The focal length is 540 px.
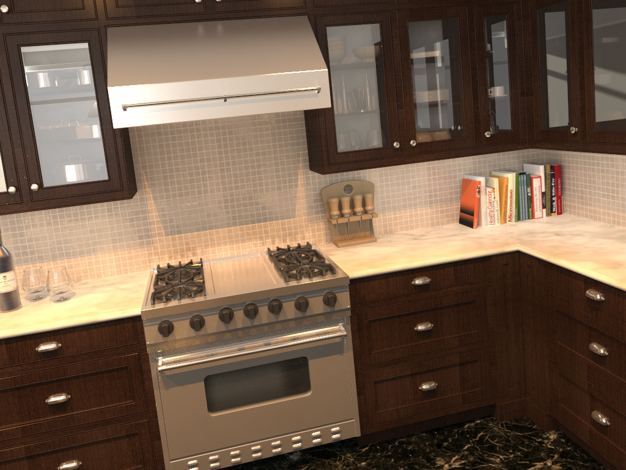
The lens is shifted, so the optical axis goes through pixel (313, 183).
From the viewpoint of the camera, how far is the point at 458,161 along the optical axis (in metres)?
3.23

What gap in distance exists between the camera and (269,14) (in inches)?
102

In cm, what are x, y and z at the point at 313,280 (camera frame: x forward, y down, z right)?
(241, 43, 0)

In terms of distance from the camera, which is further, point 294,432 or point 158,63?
point 294,432

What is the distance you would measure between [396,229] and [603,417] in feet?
4.51

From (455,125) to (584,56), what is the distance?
0.69m

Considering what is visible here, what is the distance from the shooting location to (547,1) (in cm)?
272

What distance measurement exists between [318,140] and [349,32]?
22.0 inches

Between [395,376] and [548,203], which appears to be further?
[548,203]

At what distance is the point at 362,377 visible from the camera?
258cm

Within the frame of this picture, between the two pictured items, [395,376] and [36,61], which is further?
[395,376]

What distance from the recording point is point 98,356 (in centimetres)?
229

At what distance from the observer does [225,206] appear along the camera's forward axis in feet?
9.67

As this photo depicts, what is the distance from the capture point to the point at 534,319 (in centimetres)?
264

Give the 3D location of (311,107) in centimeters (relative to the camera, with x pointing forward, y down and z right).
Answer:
(239, -34, -1)

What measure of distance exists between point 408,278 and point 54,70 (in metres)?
1.88

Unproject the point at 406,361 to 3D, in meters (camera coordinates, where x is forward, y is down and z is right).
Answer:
(2.63, 0.86, 0.46)

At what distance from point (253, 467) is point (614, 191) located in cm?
231

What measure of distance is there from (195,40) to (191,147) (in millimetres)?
638

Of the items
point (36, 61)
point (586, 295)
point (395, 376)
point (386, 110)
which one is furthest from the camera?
point (386, 110)

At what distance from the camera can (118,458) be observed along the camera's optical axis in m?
2.37

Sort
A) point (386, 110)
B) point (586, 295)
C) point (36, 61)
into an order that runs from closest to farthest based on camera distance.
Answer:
point (586, 295), point (36, 61), point (386, 110)

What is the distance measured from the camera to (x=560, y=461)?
2.43 meters
